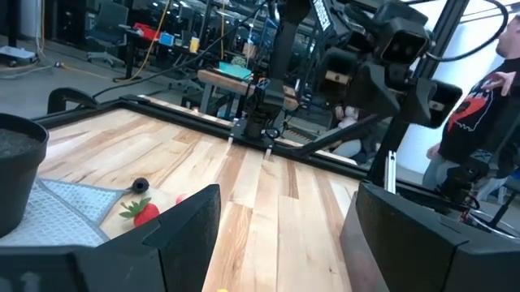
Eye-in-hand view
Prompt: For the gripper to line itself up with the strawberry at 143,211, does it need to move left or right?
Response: left

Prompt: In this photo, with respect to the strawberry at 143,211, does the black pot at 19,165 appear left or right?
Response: left

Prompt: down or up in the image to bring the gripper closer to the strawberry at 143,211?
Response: down

